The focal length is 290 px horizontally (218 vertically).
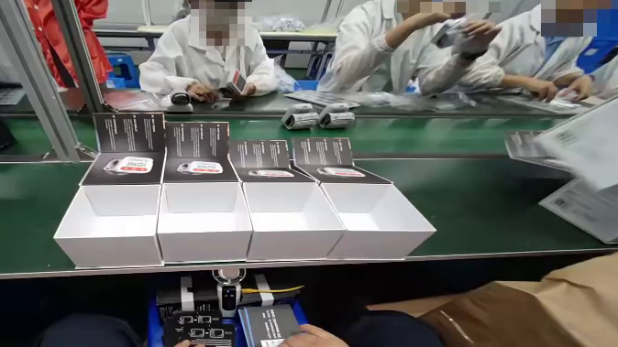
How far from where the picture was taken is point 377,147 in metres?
1.808

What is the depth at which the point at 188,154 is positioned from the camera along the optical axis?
0.509 metres

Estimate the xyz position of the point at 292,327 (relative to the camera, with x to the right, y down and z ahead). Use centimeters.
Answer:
(-1.5, 31.7, 41.0)

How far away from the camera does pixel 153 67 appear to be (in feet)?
3.697

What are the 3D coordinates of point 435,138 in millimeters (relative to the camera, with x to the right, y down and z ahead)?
(645, -219, 1982)

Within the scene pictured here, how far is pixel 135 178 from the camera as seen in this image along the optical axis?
0.385 meters

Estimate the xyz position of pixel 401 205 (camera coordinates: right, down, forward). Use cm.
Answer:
(12.3, 6.4, 46.0)

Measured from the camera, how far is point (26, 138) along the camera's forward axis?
31.21 inches

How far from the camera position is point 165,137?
1.633 ft

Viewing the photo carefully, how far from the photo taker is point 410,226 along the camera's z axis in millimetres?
414

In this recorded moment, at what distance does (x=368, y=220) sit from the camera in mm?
408

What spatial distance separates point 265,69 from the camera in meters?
1.276
